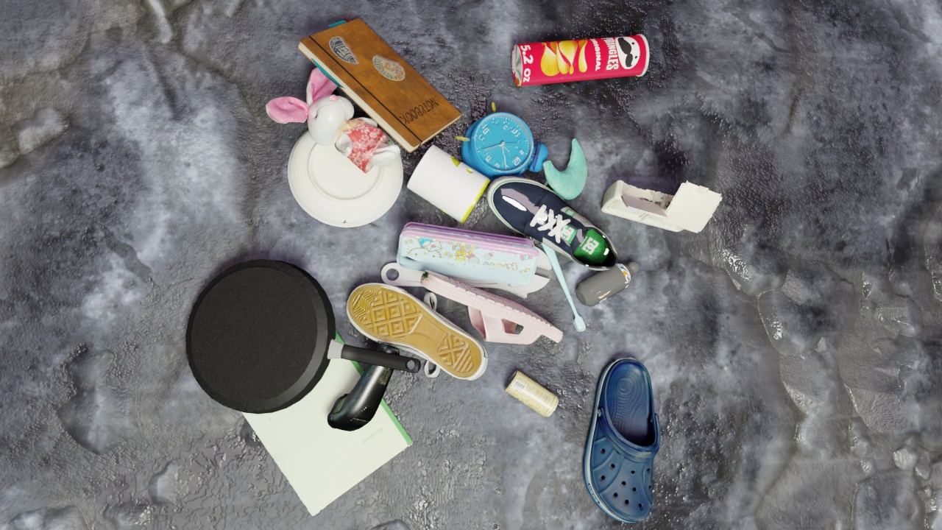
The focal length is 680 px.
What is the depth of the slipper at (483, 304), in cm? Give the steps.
Opposite edges: (421, 283), (562, 337)
Physical size across the line of sight: about 23.1 cm
Size in the image = sqrt((562 - 421)^2 + (337 - 283)^2) = 151 px
Depth = focal length * physical size / size in the image = 680 * 23.1 / 151 = 104.0 cm
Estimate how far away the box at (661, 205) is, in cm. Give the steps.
Opposite edges: (608, 188), (712, 215)
Physical size across the line of sight: about 16.8 cm
Size in the image = sqrt((712 - 608)^2 + (215 - 188)^2) = 107 px
Depth = focal length * physical size / size in the image = 680 * 16.8 / 107 = 106.8 cm
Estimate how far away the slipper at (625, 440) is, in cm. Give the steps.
Opposite edges: (633, 358), (614, 519)
Physical size across the line of sight: about 25.0 cm
Size in the image = sqrt((633 - 614)^2 + (519 - 358)^2) = 162 px
Depth = focal length * physical size / size in the image = 680 * 25.0 / 162 = 104.9 cm
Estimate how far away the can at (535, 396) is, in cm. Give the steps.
Opposite edges: (509, 379), (555, 410)
Physical size across the line of sight: about 8.6 cm
Size in the image = sqrt((555 - 509)^2 + (410 - 379)^2) = 55 px
Depth = focal length * physical size / size in the image = 680 * 8.6 / 55 = 106.3 cm
